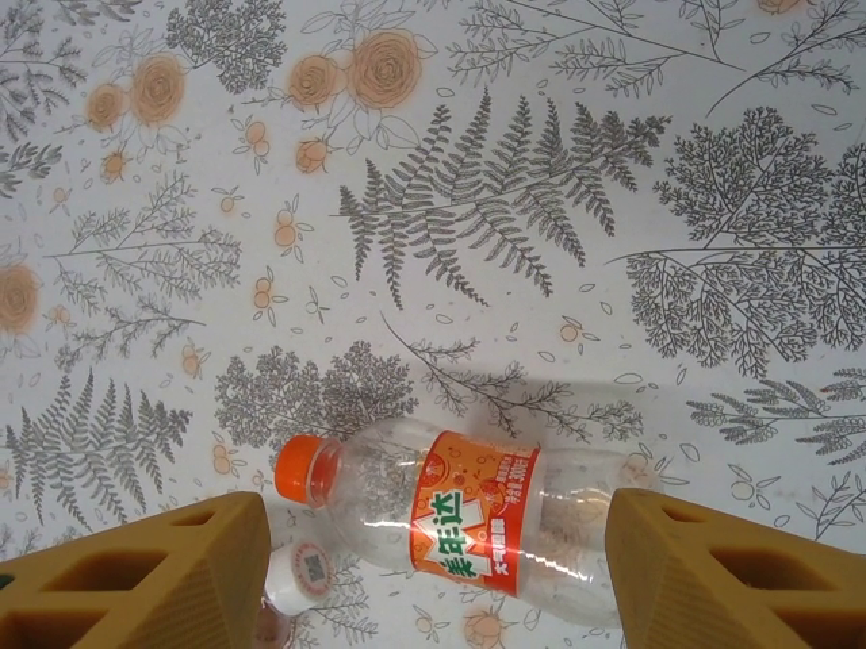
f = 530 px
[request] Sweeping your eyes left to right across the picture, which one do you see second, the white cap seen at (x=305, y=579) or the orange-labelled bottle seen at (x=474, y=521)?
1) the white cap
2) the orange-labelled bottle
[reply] 2
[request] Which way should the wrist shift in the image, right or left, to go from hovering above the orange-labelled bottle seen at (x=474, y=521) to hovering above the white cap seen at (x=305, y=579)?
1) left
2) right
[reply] 1
